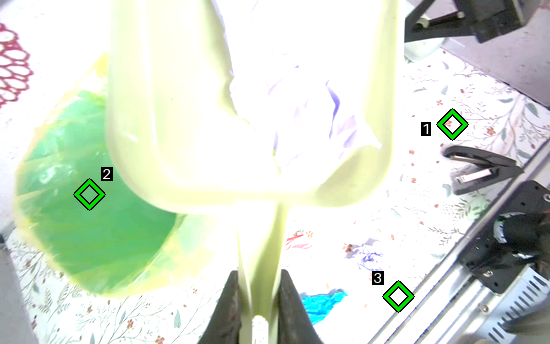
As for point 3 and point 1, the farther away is point 1.
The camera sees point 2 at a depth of 9.2 inches.
